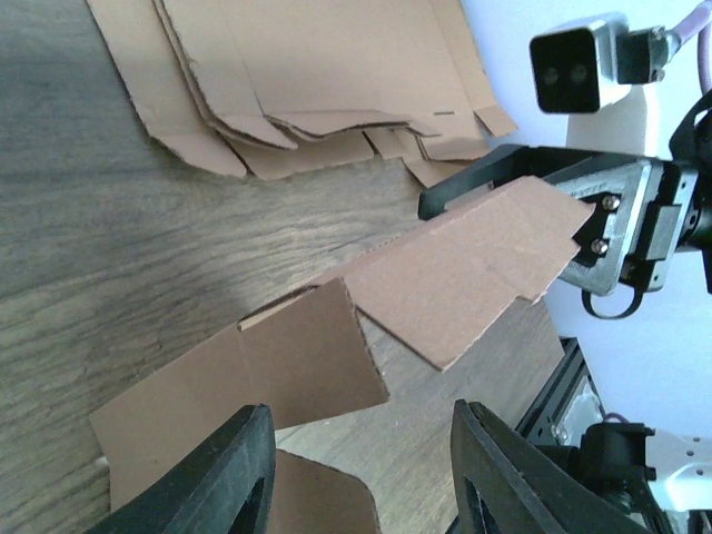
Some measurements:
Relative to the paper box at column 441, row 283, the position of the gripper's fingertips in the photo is lower.
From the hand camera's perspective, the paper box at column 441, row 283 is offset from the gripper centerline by 25 mm up.
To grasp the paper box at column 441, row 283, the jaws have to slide right.
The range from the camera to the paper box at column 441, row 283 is 104 mm.
